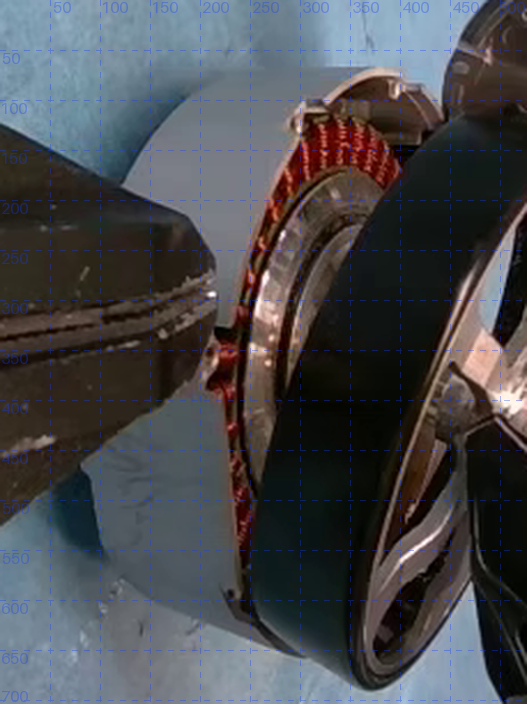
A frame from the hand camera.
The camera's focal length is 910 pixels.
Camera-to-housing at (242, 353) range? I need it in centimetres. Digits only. 12
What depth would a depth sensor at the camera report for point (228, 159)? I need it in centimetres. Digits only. 12
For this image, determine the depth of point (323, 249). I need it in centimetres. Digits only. 13
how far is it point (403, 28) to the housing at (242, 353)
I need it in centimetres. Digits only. 14
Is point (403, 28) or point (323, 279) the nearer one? point (323, 279)
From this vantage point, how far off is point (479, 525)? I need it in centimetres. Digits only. 11
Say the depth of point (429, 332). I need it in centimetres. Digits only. 10
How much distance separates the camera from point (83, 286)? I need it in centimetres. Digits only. 7
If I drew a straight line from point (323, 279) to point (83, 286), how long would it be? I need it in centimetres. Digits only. 7
